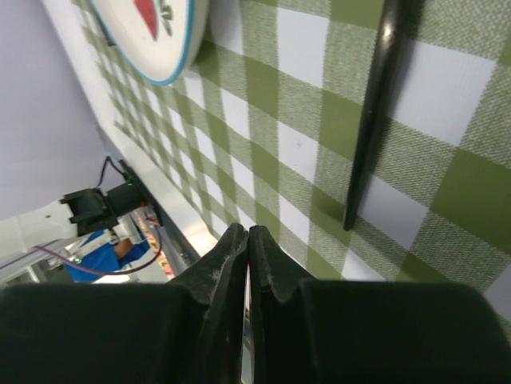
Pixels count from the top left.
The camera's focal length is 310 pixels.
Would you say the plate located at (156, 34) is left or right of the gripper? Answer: left
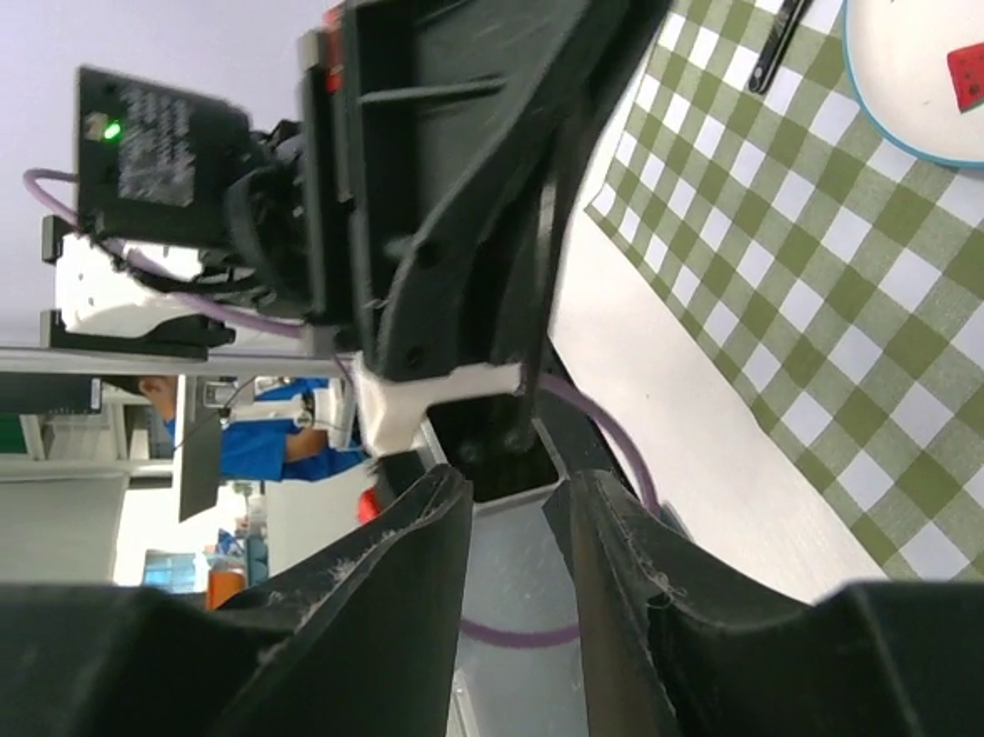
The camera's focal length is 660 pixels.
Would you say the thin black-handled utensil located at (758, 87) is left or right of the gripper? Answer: right
